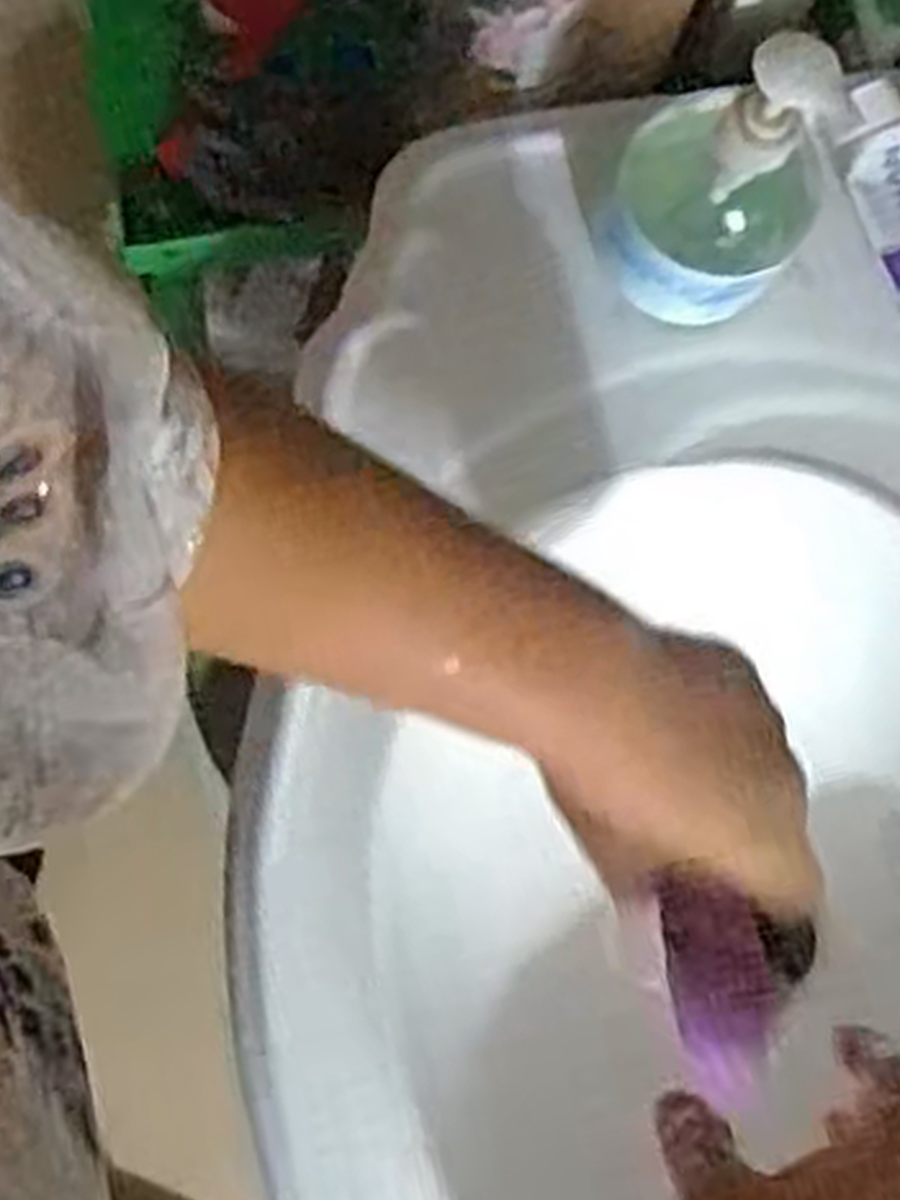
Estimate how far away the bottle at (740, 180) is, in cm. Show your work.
Opposite edges: (805, 31), (645, 315)
Actual size ≈ 13.6 cm
Apparent size = sqrt((805 - 645)^2 + (315 - 31)^2) = 326 px
Focal length ≈ 1530 px
Distance = focal length * actual size / apparent size = 1530 * 13.6 / 326 = 63.8 cm
